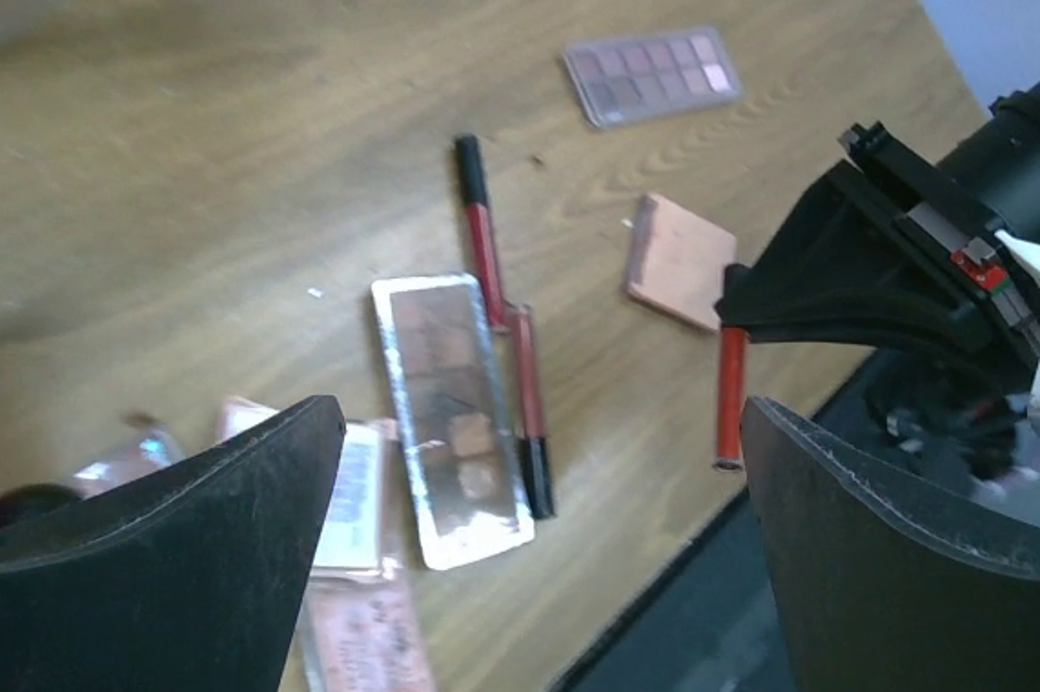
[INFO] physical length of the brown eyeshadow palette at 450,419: 13.1 cm
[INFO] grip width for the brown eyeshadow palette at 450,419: 5.2 cm
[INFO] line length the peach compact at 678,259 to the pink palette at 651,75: 12.5 cm
